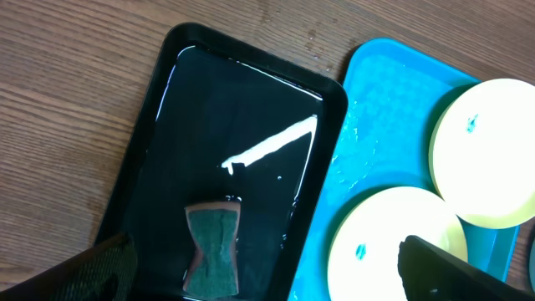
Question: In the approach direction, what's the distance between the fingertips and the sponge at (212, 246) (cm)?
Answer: That'd be 12.1 cm.

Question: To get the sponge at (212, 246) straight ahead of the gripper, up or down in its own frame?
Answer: It's down.

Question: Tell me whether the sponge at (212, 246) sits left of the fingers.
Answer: yes

